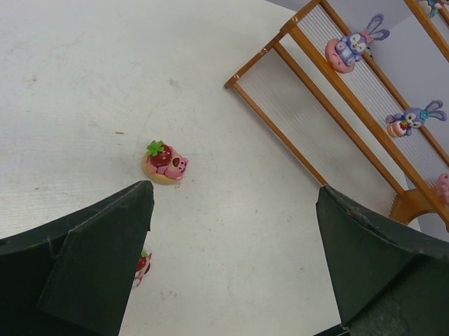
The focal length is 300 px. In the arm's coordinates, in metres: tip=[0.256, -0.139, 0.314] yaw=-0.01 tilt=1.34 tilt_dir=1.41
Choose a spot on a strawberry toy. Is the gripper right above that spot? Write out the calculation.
Strawberry toy: pixel (165, 163)
Going straight down, the gripper lands at: (114, 246)
Offset right in the picture ~ 0.038 m
Offset up in the picture ~ 0.107 m
Picture right, in the arm's axes = (cos(yaw), sin(yaw)) = (cos(-0.01), sin(-0.01)) = (1.000, -0.010)
Picture up, in the arm's axes = (-sin(yaw), cos(yaw)) = (0.010, 1.000)
Move = offset right * picture right + offset up * picture up = 0.038 * (1.000, -0.010) + 0.107 * (0.010, 1.000) = (0.039, 0.107) m
Target = tip + move = (0.256, -0.139) + (0.039, 0.107) = (0.295, -0.032) m
Length of the move = sqrt(0.039**2 + 0.107**2) = 0.114 m
Lined up (within 0.02 m)? 0.114 >= 0.02, so no
